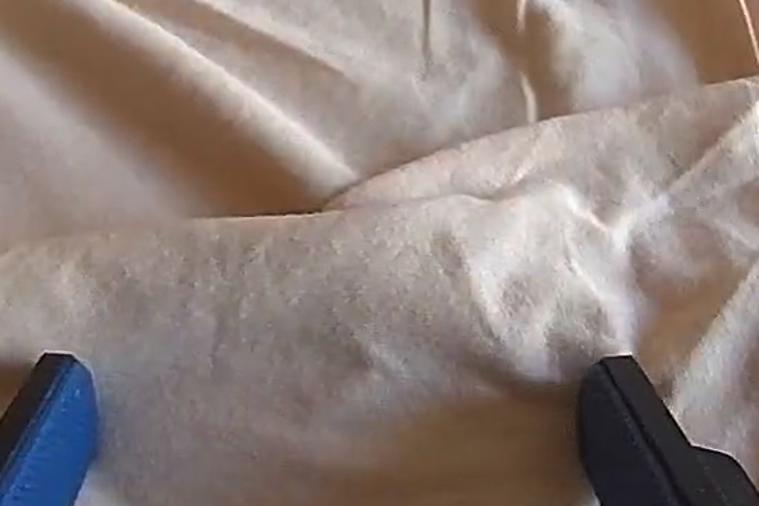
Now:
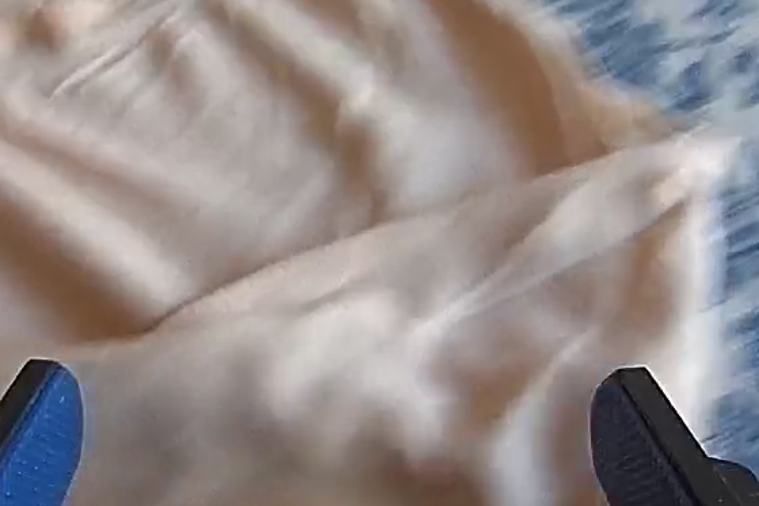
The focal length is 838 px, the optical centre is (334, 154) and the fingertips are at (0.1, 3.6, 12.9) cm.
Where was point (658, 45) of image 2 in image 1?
out of view
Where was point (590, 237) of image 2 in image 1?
out of view
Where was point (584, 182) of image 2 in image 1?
out of view
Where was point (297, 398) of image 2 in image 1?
[492, 294]
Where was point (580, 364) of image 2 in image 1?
out of view
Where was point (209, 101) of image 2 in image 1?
out of view
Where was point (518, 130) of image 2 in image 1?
[691, 37]
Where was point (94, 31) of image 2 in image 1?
out of view
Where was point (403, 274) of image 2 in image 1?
[588, 170]
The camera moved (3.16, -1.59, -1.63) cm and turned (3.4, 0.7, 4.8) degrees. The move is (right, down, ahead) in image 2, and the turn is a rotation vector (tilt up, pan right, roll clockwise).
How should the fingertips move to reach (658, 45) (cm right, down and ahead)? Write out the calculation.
Match in image 1: out of view, so can't triangulate
Depth ≈ 21.2 cm
Right of the camera ≈ 8.7 cm
Down from the camera ≈ -2.9 cm
Offset = (right, down, depth) - fingertips = (8.7, -2.9, 21.2) - (0.1, 3.6, 12.9) = (8.6, -6.5, 8.3) cm
Would the fingertips close on that exact spot? no
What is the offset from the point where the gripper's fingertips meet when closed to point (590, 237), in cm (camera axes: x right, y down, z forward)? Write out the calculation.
Match in image 1: out of view, so can't triangulate
Depth ≈ 16.4 cm
Right of the camera ≈ 5.2 cm
Down from the camera ≈ 1.7 cm
Offset = (right, down, depth) - fingertips = (5.2, 1.7, 16.4) - (0.1, 3.6, 12.9) = (5.1, -1.9, 3.5) cm
Would the fingertips close on that exact spot? no
